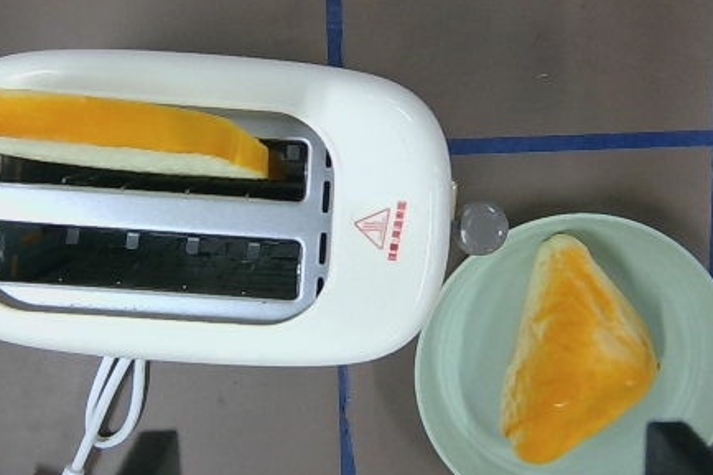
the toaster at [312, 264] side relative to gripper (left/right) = left
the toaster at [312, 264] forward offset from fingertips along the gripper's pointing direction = 0.163m
